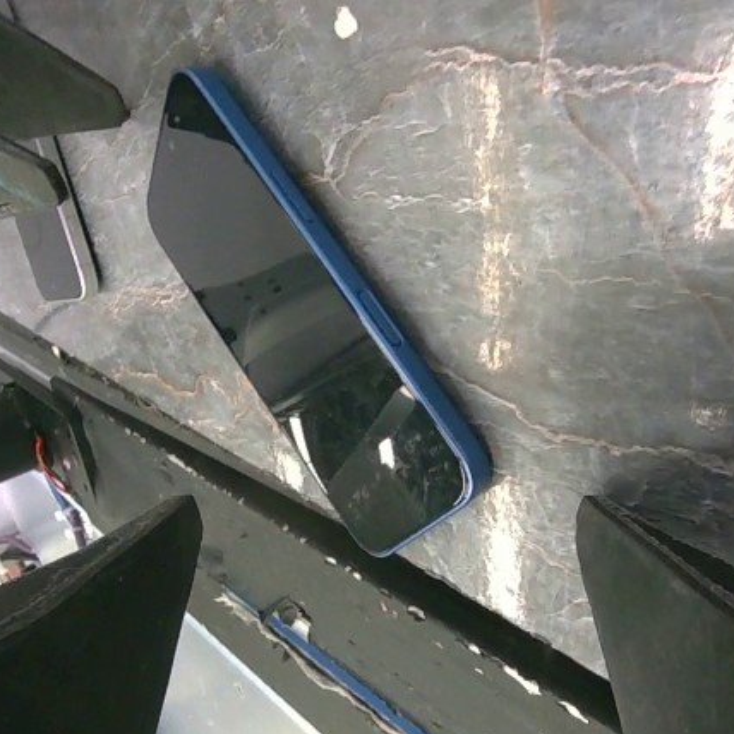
Please check if the fingers are aligned to the phone @ column 397, row 458 within 2 inches.
[1] No
[2] Yes
2
Would the gripper still be short of the phone @ column 397, row 458 after advancing 1.9 inches in the direction it points?
[1] No
[2] Yes
1
